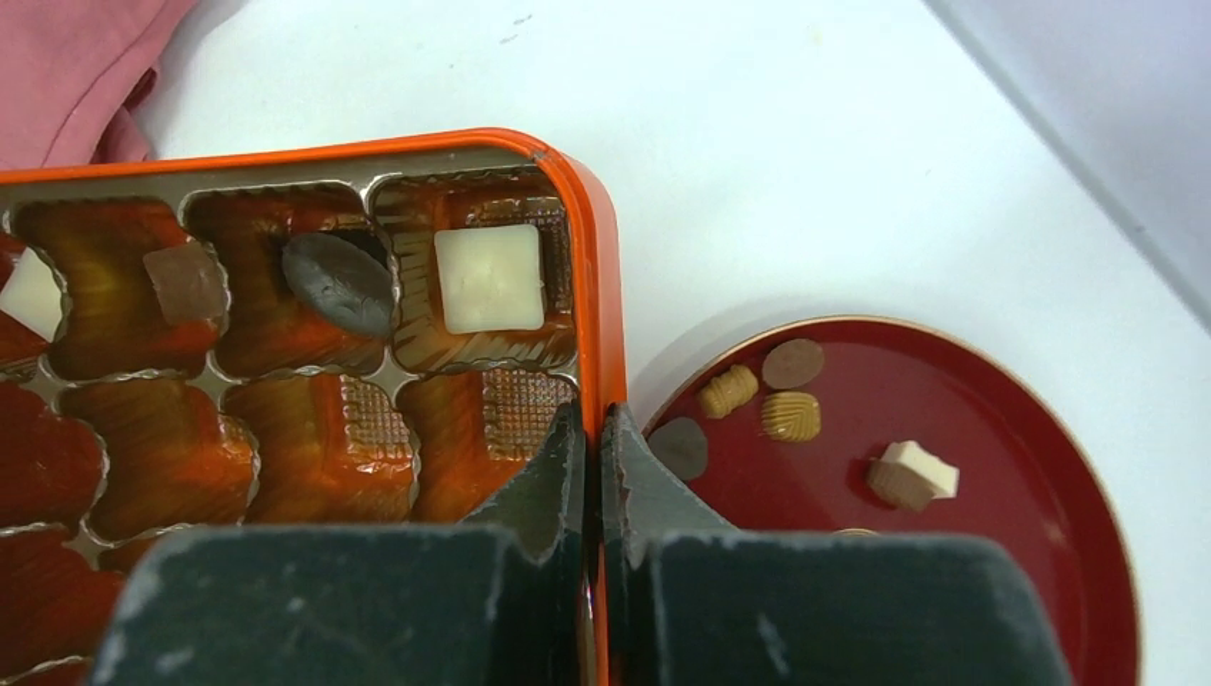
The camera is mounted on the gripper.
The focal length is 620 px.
Which side, right or left, should the arm veer to avoid clipping the dark-red plate at 1000,429?
a: left b: right
a

Where should a robot be, right or left of the dark-red plate at 1000,429, to pull it away from the side edge of the picture it's nearest?
a: right b: left
b

